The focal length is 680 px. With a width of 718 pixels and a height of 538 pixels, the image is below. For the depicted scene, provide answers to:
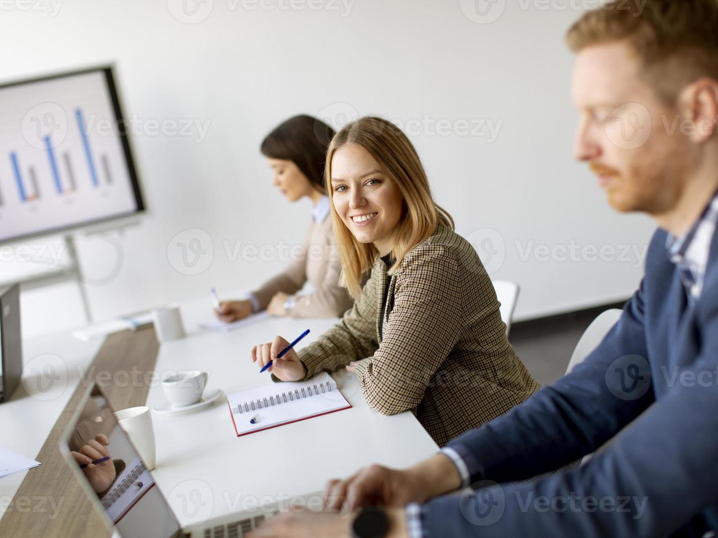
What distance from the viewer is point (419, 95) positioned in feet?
13.1

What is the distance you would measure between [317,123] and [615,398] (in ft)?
7.04

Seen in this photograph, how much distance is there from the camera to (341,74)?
155 inches

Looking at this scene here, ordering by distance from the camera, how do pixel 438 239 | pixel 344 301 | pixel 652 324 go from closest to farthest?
pixel 652 324 → pixel 438 239 → pixel 344 301

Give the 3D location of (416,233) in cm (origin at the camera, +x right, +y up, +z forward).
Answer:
(14, 9, 168)

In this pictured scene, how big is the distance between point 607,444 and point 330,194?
0.95 m

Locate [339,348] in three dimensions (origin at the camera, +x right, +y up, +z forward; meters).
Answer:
(-0.05, -0.21, 1.82)

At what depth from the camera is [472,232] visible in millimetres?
4165

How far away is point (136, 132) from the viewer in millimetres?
3770

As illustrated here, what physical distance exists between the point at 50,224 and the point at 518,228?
266cm

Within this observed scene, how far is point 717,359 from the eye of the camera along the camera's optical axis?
28.9 inches

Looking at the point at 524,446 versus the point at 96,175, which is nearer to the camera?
the point at 524,446

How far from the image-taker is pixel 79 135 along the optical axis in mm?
3549

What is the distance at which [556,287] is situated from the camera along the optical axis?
169 inches

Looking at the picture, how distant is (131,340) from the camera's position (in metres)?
2.43

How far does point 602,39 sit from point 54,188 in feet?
10.9

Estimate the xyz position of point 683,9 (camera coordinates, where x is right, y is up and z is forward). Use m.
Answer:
(0.39, 0.31, 0.80)

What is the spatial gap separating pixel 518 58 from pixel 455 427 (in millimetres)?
3089

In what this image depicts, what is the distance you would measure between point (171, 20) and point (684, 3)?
134 inches

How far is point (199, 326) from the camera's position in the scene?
248cm

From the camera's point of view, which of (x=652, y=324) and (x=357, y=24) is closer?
(x=652, y=324)

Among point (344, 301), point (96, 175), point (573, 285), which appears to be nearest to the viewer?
point (344, 301)
